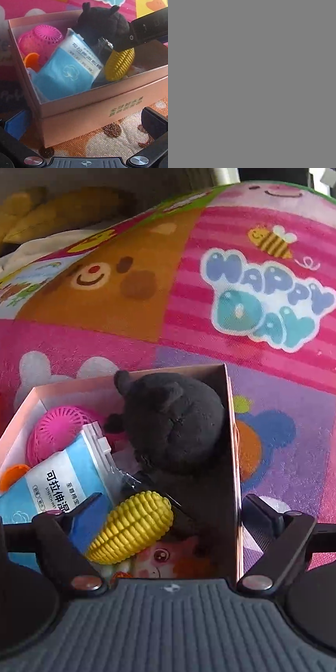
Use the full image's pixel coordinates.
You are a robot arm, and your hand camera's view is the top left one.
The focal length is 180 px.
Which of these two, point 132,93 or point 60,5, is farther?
point 60,5

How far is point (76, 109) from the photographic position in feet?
0.51

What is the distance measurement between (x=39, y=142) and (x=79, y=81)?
0.261 feet

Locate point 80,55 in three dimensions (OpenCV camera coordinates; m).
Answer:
(-0.004, -0.034, 0.213)

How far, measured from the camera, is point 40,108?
0.13 metres

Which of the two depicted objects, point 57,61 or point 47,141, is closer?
point 47,141

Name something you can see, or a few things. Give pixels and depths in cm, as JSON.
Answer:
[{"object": "pink box", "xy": [109, 98], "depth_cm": 17.1}]

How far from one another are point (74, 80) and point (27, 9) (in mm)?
195

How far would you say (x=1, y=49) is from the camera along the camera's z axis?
29.5cm

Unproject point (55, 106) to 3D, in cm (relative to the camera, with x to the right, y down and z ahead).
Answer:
(-2.2, 1.8, 13.9)

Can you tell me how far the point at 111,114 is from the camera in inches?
7.69

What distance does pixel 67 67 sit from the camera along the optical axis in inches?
7.73

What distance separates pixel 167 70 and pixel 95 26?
127mm

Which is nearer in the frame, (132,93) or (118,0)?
(132,93)

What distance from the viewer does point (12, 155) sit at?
6.7cm

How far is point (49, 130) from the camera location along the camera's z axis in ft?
0.51

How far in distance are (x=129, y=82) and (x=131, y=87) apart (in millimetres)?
12

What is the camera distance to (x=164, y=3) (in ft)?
1.55
